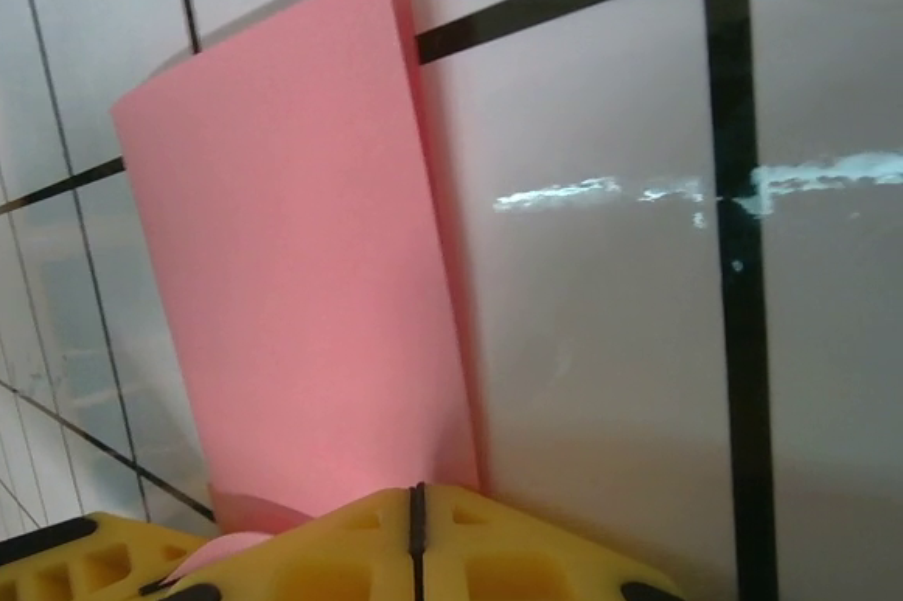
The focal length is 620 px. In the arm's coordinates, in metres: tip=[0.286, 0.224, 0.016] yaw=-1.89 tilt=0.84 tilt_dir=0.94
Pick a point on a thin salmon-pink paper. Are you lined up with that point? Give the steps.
Thin salmon-pink paper: pixel (272, 151)
Going straight down, the gripper lands at: (448, 503)
Gap right in the image ~ -0.038 m
Gap up in the image ~ 0.055 m
Image right, in the arm's axes = (cos(yaw), sin(yaw)) = (cos(-1.89), sin(-1.89)) = (-0.314, -0.949)
Image up, in the arm's axes = (-sin(yaw), cos(yaw)) = (0.949, -0.314)
Move = gap right * image right + gap up * image up = -0.038 * (-0.314, -0.949) + 0.055 * (0.949, -0.314) = (0.064, 0.019) m
Goal = tip + move = (0.286, 0.224) + (0.064, 0.019) = (0.350, 0.243) m
Distance to move = sqrt(0.064**2 + 0.019**2) = 0.067 m
Lined up (within 0.02 m)? 0.067 >= 0.02, so no
